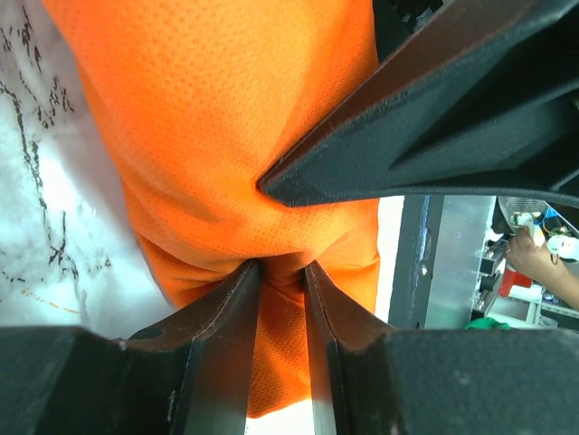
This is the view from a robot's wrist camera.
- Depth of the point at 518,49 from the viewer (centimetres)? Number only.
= 6.9
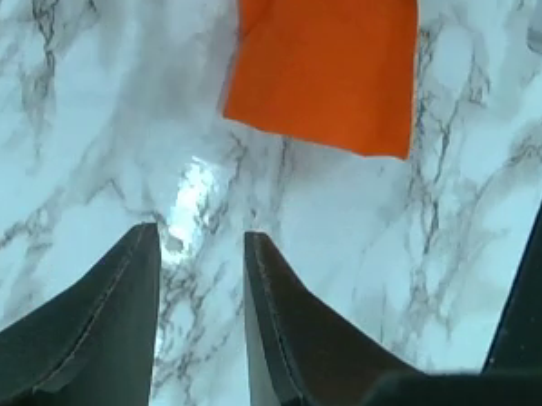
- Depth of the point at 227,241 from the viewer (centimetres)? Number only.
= 36.7
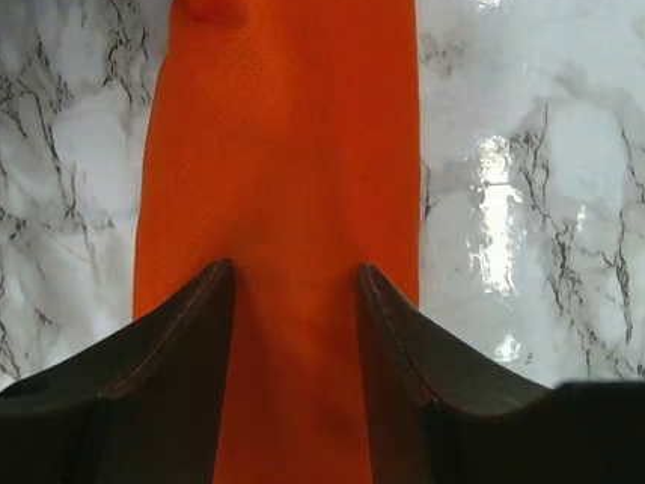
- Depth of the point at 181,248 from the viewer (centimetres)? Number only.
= 14.1
